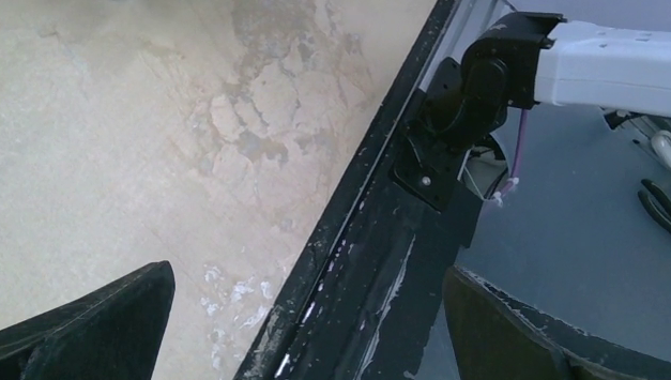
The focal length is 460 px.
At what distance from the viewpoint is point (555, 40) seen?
37.7 centimetres

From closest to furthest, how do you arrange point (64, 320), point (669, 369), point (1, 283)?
point (669, 369) < point (64, 320) < point (1, 283)

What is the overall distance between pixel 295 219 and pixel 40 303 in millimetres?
193

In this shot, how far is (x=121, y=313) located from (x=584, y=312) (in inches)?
21.35

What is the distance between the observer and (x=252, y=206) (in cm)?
37.9

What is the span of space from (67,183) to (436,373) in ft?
1.081

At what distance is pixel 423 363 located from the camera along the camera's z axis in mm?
397

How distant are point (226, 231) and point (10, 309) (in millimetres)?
147

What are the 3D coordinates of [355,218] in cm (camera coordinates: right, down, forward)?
(1.8, 2.7, 42.2)

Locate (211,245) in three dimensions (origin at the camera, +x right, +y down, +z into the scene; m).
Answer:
(-0.095, 0.043, 0.351)

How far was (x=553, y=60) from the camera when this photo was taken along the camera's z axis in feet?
1.225

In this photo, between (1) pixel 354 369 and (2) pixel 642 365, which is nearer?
(2) pixel 642 365

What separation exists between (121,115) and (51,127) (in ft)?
0.159

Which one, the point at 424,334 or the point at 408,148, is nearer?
the point at 424,334

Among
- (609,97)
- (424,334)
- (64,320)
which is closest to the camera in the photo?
(64,320)

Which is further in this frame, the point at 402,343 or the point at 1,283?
the point at 402,343

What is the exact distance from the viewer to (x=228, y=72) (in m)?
0.413

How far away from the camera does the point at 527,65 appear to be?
386mm

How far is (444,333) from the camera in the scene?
1.374 feet

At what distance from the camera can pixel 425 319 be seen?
0.413 metres

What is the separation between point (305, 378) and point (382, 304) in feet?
0.306

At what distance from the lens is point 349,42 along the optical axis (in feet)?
1.647

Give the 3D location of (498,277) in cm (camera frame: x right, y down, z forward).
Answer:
(16.8, 9.1, 47.6)
